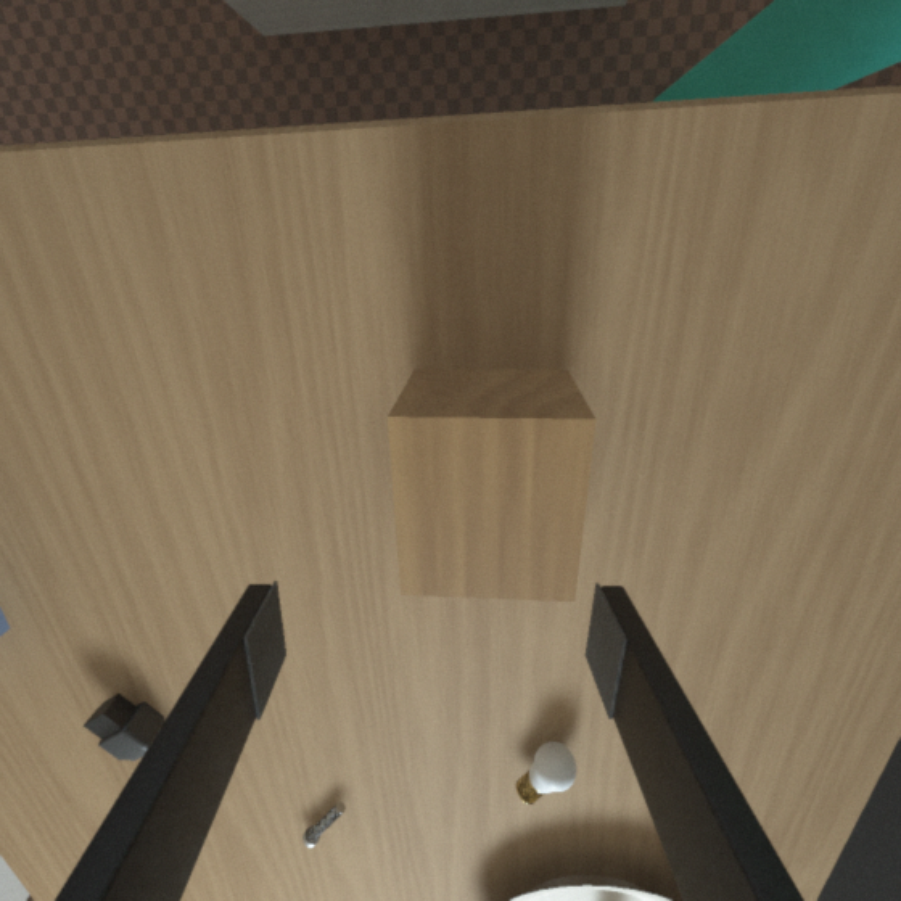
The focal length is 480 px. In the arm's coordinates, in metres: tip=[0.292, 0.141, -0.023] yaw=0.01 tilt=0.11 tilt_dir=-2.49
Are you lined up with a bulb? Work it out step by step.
Bulb: at (547, 773)
Going straight down, the gripper lands at: (448, 541)
Gap right in the picture ≈ 0.047 m
Gap up in the picture ≈ -0.144 m
Picture right, in the arm's axes = (cos(yaw), sin(yaw)) = (cos(0.01), sin(0.01)) = (1.000, 0.010)
Picture up, in the arm's axes = (-sin(yaw), cos(yaw)) = (-0.010, 1.000)
Move = gap right × picture right + gap up × picture up = 0.047 × (1.000, 0.010) + (-0.144) × (-0.010, 1.000) = (0.048, -0.144) m
Goal = tip + move = (0.292, 0.141) + (0.048, -0.144) = (0.340, -0.003) m
Distance to move = √(0.048² + (-0.144)²) = 0.152 m
Lined up (within 0.02 m)? 0.152 ≥ 0.02, so no
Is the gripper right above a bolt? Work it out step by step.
Bolt: at (316, 829)
Going straight down, the gripper lands at: (448, 541)
Gap right in the picture ≈ -0.073 m
Gap up in the picture ≈ -0.229 m
Picture right, in the arm's axes = (cos(yaw), sin(yaw)) = (cos(0.01), sin(0.01)) = (1.000, 0.010)
Picture up, in the arm's axes = (-sin(yaw), cos(yaw)) = (-0.010, 1.000)
Move = gap right × picture right + gap up × picture up = -0.073 × (1.000, 0.010) + (-0.229) × (-0.010, 1.000) = (-0.071, -0.230) m
Goal = tip + move = (0.292, 0.141) + (-0.071, -0.230) = (0.221, -0.089) m
Distance to move = √((-0.071)² + (-0.230)²) = 0.241 m
Lined up (within 0.02 m)? 0.241 ≥ 0.02, so no
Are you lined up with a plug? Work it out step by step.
Plug: at (124, 728)
Going straight down, the gripper lands at: (448, 541)
Gap right in the picture ≈ -0.155 m
Gap up in the picture ≈ -0.141 m
Picture right, in the arm's axes = (cos(yaw), sin(yaw)) = (cos(0.01), sin(0.01)) = (1.000, 0.010)
Picture up, in the arm's axes = (-sin(yaw), cos(yaw)) = (-0.010, 1.000)
Move = gap right × picture right + gap up × picture up = -0.155 × (1.000, 0.010) + (-0.141) × (-0.010, 1.000) = (-0.154, -0.143) m
Goal = tip + move = (0.292, 0.141) + (-0.154, -0.143) = (0.138, -0.002) m
Distance to move = √((-0.154)² + (-0.143)²) = 0.210 m
Lined up (within 0.02 m)? 0.210 ≥ 0.02, so no
